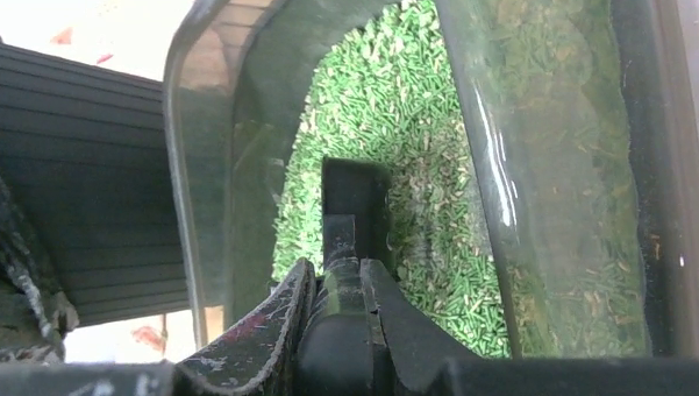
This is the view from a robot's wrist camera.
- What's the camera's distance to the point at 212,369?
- Maybe 7cm.
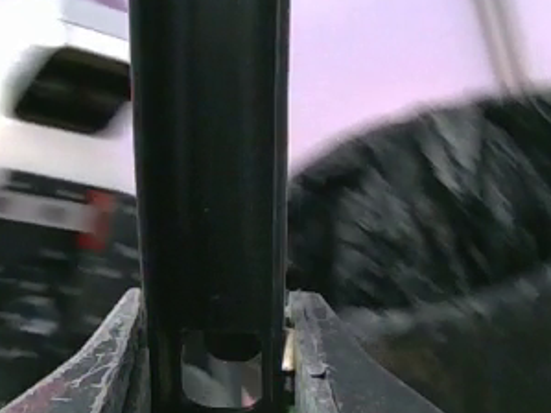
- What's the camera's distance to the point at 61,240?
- Maybe 26cm.
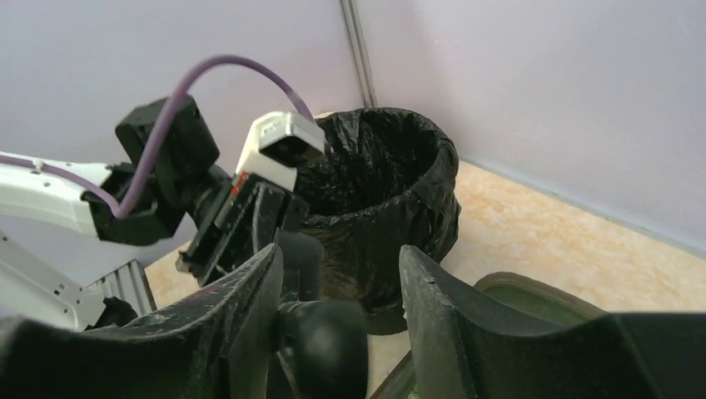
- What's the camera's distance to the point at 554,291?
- Maybe 42cm.
